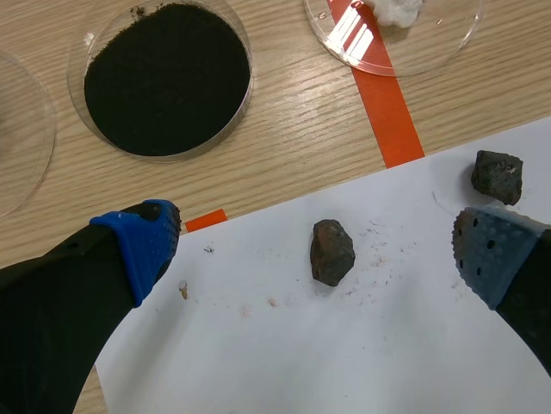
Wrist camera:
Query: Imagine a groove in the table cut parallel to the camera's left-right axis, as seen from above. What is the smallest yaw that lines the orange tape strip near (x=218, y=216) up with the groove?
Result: 18 degrees
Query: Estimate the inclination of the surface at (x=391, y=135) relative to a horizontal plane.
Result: 1 degree
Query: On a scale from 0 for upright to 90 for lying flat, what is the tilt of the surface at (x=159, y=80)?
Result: 88 degrees
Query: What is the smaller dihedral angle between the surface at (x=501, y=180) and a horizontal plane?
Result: 14 degrees
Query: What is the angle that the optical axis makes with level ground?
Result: 85 degrees
